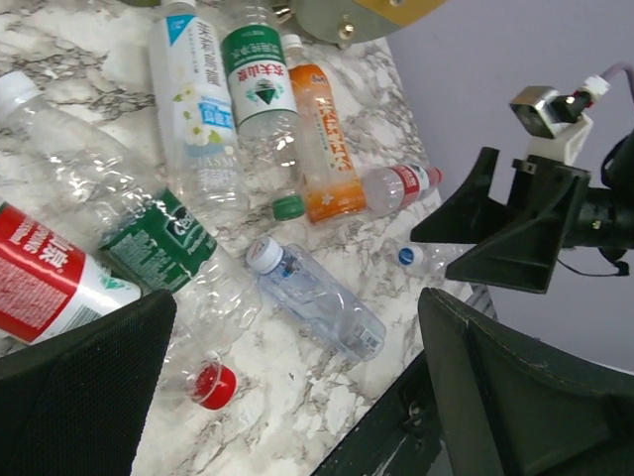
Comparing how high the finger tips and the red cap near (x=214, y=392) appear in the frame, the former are higher.
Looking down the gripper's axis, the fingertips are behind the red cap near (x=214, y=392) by 34 millimeters.
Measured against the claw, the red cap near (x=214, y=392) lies left.
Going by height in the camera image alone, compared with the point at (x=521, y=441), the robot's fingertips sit higher.
